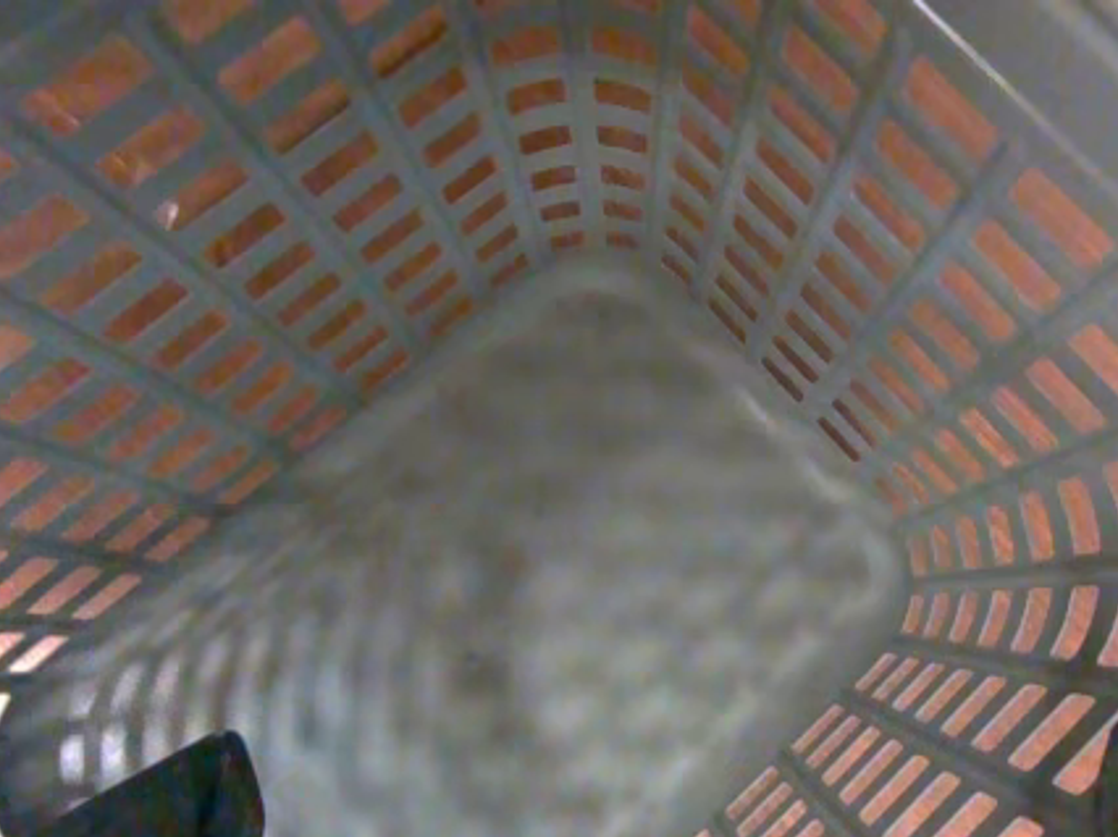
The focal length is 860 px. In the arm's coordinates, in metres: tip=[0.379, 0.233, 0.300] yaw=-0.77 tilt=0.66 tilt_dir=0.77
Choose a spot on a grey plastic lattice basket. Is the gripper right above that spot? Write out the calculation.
Grey plastic lattice basket: pixel (1098, 292)
Going straight down, the gripper lands at: (663, 682)
Gap right in the image ≈ 0.094 m
Gap up in the image ≈ 0.093 m
Image right, in the arm's axes = (cos(yaw), sin(yaw)) = (cos(-0.77), sin(-0.77)) = (0.718, -0.696)
Image up, in the arm's axes = (-sin(yaw), cos(yaw)) = (0.696, 0.718)
Move = gap right × image right + gap up × image up = 0.094 × (0.718, -0.696) + 0.093 × (0.696, 0.718) = (0.132, 0.001) m
Target = tip + move = (0.379, 0.233) + (0.132, 0.001) = (0.511, 0.234) m
Distance to move = √(0.132² + 0.001²) = 0.132 m
Lined up (within 0.02 m)? 0.132 ≥ 0.02, so no
